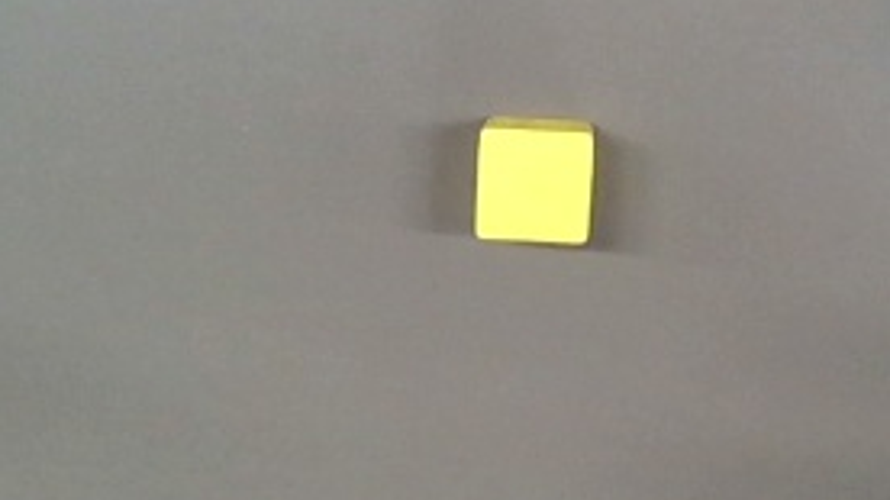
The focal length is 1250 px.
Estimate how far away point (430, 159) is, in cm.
59.6
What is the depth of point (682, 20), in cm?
58.5
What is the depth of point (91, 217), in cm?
60.0
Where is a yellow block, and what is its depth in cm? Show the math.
Pixel: (536, 166)
Opposite edges: (531, 240), (537, 121)
Apparent size = sqrt((537 - 531)^2 + (240 - 121)^2) = 119 px
Real size ≈ 5.2 cm
Depth = focal length * real size / apparent size = 1250 * 5.2 / 119 = 54.6 cm
